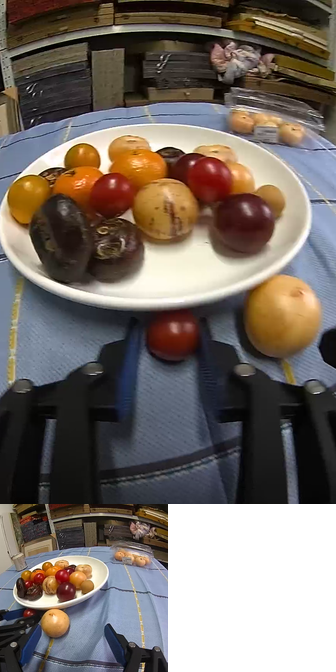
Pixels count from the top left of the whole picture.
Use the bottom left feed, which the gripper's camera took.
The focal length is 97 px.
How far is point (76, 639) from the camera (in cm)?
14.4
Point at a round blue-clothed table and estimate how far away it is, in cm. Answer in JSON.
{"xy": [144, 606], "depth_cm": 15.9}
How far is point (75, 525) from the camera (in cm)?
99.1
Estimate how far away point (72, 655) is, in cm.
12.5
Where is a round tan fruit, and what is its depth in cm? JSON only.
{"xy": [55, 622], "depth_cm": 13.3}
